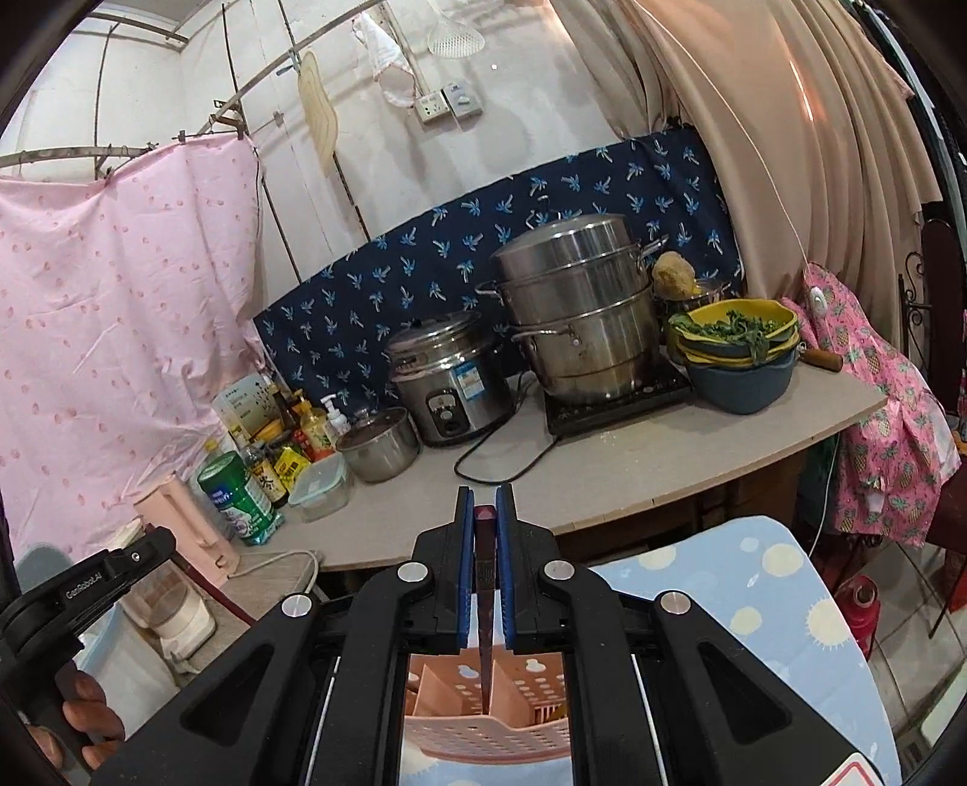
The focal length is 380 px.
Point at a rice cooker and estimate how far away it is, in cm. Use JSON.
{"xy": [445, 369], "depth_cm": 75.7}
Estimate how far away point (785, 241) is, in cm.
64.4
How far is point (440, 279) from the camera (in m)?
0.95
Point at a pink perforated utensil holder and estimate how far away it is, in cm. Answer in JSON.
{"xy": [445, 721], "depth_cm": 18.8}
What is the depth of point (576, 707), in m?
0.04
